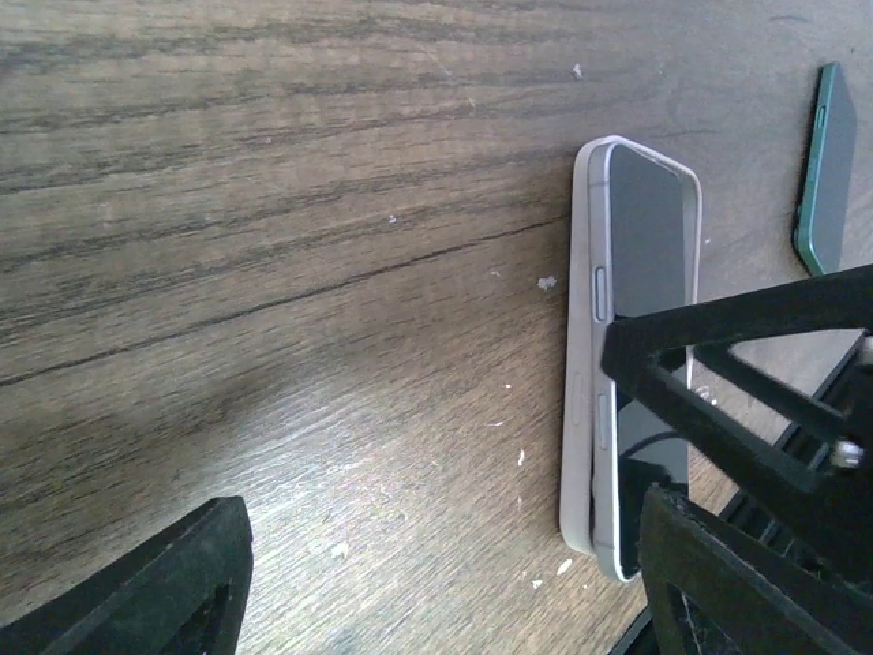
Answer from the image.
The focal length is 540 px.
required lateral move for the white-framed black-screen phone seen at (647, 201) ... right
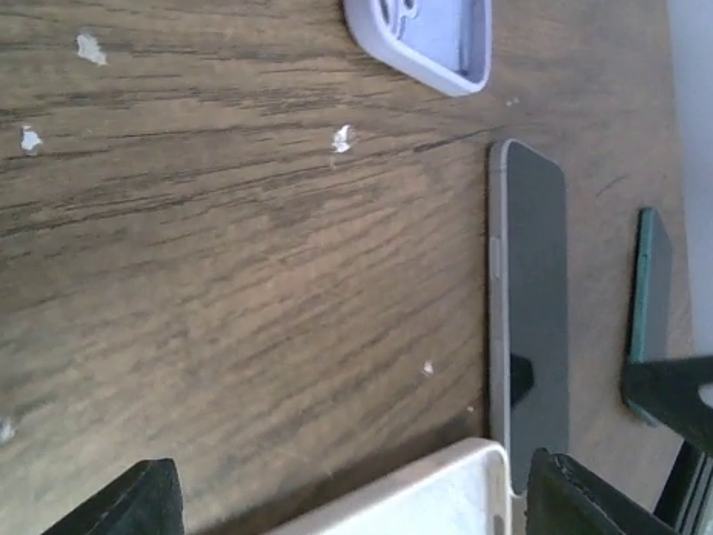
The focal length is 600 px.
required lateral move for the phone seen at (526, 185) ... right
